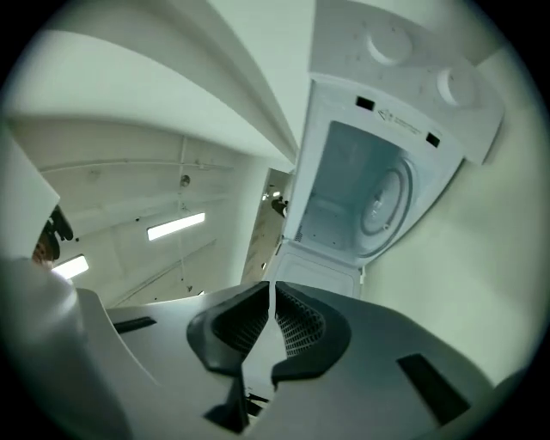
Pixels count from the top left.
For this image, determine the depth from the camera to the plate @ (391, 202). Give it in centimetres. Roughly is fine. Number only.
23
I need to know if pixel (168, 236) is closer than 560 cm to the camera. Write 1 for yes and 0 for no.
1
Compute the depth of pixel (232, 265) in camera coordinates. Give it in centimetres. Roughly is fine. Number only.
422
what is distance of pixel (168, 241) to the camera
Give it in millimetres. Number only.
2356
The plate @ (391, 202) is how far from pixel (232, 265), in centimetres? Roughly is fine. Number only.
464
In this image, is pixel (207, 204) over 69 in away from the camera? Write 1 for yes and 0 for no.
1
